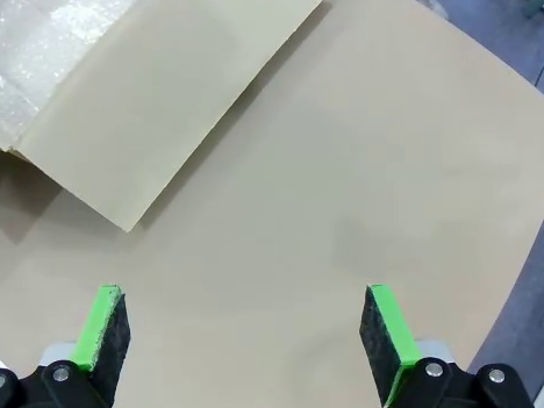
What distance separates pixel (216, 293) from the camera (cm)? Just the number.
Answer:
38.4
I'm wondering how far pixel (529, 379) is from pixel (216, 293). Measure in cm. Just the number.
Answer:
142.6
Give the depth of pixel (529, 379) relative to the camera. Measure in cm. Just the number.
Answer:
124.2
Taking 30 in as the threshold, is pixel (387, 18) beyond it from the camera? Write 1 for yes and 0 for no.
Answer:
0
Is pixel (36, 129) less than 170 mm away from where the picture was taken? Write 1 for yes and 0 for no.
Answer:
0
